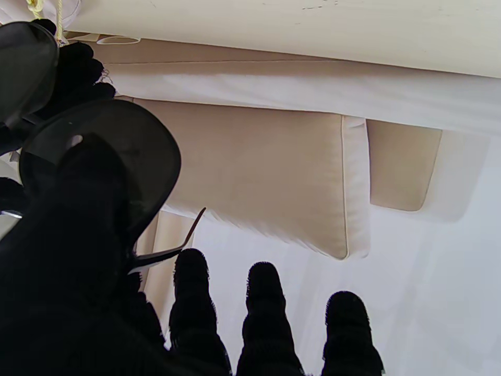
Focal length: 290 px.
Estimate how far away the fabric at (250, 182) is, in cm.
50.2
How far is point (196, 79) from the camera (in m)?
0.503
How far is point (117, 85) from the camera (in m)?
0.575
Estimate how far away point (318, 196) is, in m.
0.445
